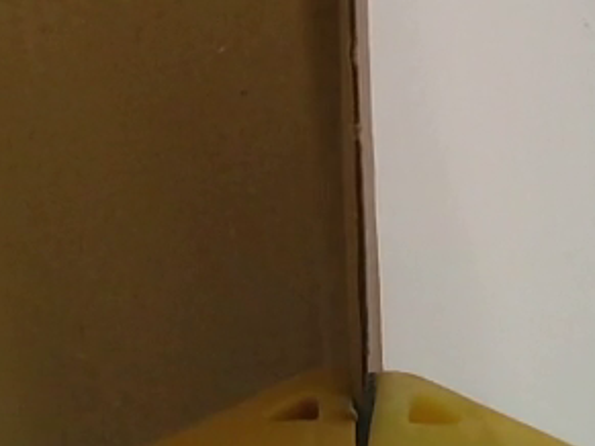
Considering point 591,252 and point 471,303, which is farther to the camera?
point 591,252

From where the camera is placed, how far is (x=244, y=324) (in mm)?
136

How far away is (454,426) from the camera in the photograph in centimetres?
7.9

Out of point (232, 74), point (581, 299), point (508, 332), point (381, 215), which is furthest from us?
point (581, 299)

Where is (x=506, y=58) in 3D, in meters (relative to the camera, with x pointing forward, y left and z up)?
(0.339, -0.091, 0.072)

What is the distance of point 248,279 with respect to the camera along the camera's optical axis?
13.4 centimetres

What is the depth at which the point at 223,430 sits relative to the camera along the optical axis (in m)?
0.080

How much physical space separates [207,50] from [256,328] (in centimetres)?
4.6

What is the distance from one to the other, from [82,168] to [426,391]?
3.12 inches

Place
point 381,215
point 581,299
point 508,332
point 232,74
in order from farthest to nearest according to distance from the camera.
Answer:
point 581,299 → point 508,332 → point 381,215 → point 232,74

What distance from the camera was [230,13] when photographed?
0.128 meters

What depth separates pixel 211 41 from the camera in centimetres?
13.0

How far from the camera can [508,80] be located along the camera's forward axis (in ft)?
1.115

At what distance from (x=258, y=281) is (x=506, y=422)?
61 mm

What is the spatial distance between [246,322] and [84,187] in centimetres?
3.7

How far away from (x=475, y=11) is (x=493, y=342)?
0.137 m

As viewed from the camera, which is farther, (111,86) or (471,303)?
(471,303)

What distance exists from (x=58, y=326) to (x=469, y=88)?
216 mm

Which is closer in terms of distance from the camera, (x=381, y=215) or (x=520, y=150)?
(x=381, y=215)

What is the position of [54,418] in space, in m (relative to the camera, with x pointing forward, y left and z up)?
(0.152, 0.043, -0.034)

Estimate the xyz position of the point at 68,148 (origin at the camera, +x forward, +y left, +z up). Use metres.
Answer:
(0.142, 0.040, 0.013)

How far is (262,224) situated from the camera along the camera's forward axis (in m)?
0.132

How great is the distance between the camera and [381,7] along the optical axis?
282mm
